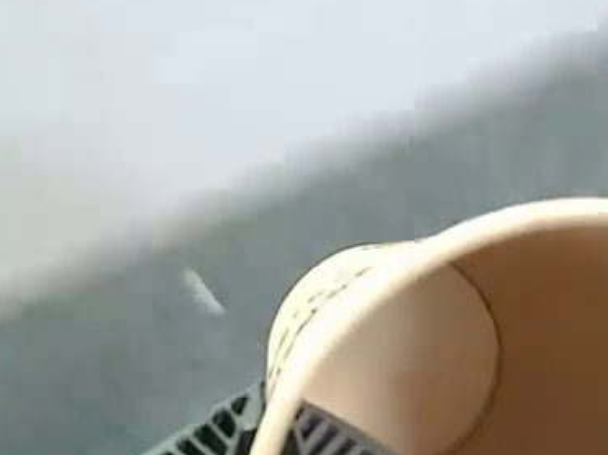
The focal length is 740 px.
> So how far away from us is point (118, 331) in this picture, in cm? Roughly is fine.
41 centimeters
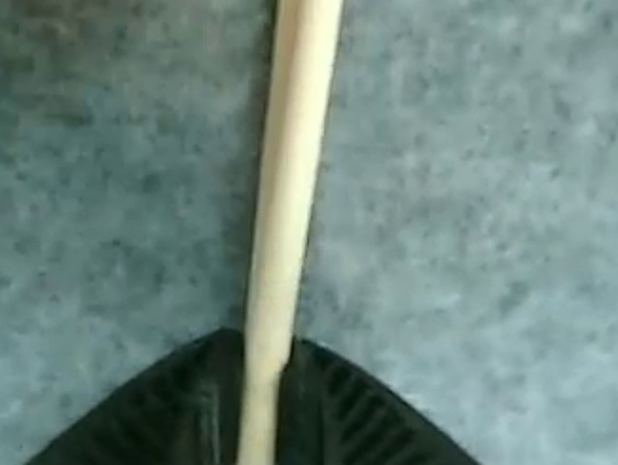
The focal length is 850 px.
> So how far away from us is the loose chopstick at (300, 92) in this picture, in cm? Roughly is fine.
11 centimeters
